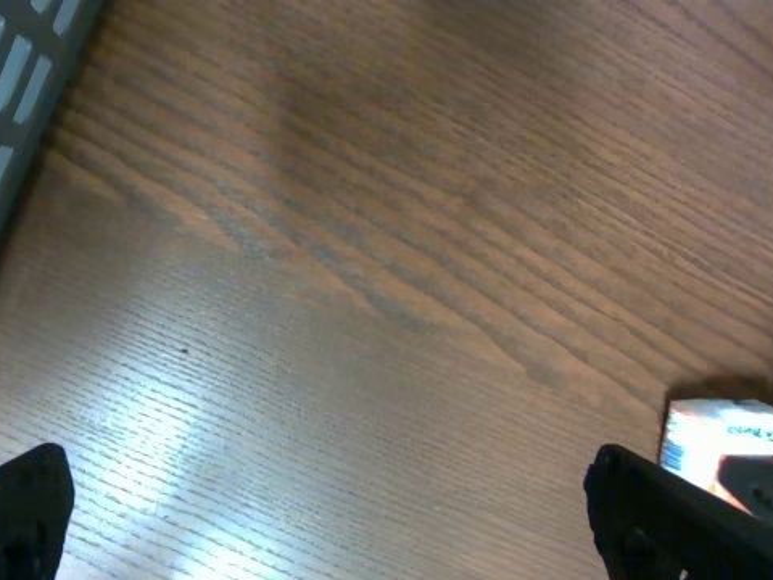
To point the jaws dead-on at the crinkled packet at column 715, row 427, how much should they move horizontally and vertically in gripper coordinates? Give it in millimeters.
Right: 200 millimeters / down: 107 millimeters.
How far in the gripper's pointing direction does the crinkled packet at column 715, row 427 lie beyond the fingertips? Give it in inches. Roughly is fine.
5 inches.
